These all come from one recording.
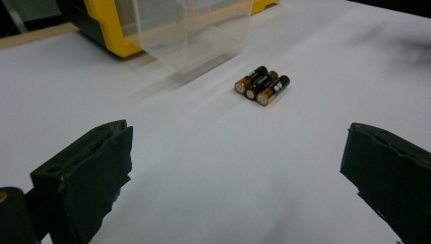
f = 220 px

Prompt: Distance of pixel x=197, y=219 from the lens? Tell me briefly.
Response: Estimated at 14.4 cm.

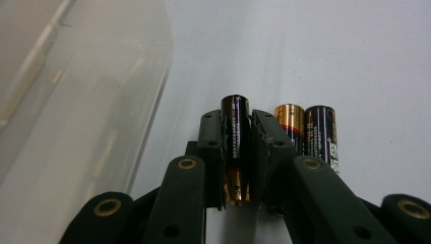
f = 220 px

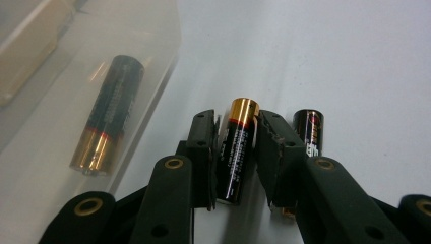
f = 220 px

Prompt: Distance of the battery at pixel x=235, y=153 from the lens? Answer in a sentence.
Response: It's about 8.8 cm away.

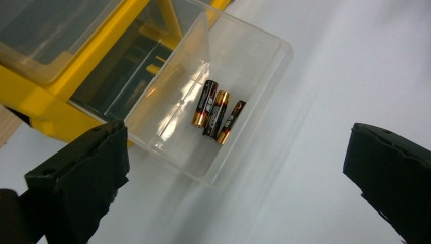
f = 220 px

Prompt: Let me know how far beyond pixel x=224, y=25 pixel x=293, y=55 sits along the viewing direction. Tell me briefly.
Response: Approximately 9.1 cm.

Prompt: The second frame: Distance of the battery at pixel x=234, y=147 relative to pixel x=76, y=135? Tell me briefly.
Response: Straight line: 8.8 cm.

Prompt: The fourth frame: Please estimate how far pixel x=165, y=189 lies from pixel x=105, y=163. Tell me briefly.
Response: About 17.0 cm apart.

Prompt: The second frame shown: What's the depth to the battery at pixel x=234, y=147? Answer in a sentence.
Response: It's about 9.0 cm away.

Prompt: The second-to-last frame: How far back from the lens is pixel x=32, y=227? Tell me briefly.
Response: Maybe 9.7 cm.

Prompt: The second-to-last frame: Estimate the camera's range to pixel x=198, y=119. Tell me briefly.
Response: Roughly 8.9 cm.

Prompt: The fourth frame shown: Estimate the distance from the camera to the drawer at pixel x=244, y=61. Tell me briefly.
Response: 21.2 cm, roughly.

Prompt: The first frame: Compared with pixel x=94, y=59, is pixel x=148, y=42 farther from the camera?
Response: no

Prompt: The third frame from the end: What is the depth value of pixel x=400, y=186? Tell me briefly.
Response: 9.8 cm from the camera.

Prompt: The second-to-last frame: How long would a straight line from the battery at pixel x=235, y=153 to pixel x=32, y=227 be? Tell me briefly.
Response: About 9.6 cm, straight-line.

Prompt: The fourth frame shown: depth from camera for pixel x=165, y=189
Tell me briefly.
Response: About 23.1 cm from the camera.

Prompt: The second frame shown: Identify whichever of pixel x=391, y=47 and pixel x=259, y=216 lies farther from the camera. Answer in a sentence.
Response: Pixel x=391, y=47 sits farther back.

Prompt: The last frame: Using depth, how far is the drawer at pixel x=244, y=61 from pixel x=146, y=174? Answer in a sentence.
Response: My estimate is 15.6 cm.

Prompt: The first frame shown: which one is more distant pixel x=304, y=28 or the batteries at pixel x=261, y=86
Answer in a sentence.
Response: Pixel x=304, y=28 is the more distant one.

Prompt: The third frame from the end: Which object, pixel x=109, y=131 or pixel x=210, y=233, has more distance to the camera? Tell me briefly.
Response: Pixel x=109, y=131.

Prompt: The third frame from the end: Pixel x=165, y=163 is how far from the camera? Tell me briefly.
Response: 10.9 cm, roughly.

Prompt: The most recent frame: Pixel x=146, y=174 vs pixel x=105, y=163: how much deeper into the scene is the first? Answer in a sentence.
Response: Depth difference is 16.5 cm.

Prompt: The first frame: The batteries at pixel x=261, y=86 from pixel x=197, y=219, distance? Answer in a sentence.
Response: That's roughly 14.6 cm.

